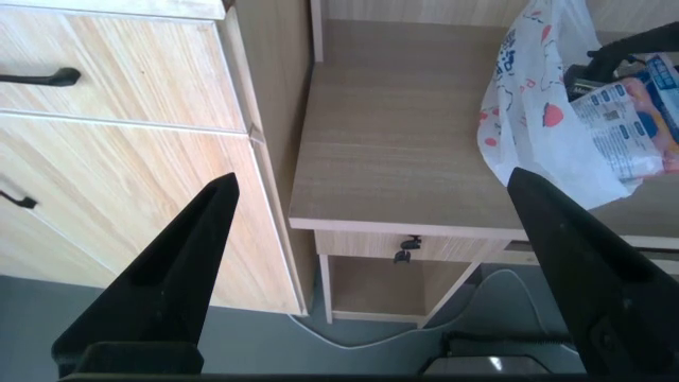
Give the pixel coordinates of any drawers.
x=106, y=96
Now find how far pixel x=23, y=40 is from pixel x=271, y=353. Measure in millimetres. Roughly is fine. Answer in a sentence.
Taking depth into account, pixel x=271, y=353 and pixel x=23, y=40 are 921 mm apart.
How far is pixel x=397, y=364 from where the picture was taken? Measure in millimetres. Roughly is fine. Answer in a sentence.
Pixel x=397, y=364 is at a depth of 1010 mm.
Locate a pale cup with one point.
I can't spot any pale cup.
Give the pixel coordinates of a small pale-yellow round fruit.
I can't tell, because I don't see any small pale-yellow round fruit.
